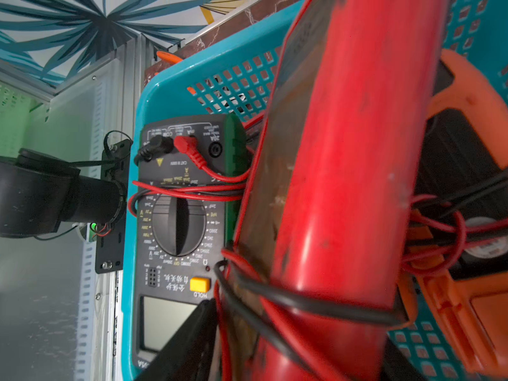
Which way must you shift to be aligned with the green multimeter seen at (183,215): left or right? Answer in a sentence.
To grasp the green multimeter seen at (183,215), the jaws have to slide left.
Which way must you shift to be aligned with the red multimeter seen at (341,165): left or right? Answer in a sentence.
To grasp the red multimeter seen at (341,165), the jaws have to slide right.
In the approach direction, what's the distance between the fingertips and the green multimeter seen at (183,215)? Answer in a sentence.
The approach-axis offset between the TCP and the green multimeter seen at (183,215) is 56 mm.
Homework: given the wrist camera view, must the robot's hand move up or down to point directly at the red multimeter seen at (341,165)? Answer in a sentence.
Aiming the end effector at the red multimeter seen at (341,165) requires, in the camera image, a move up.
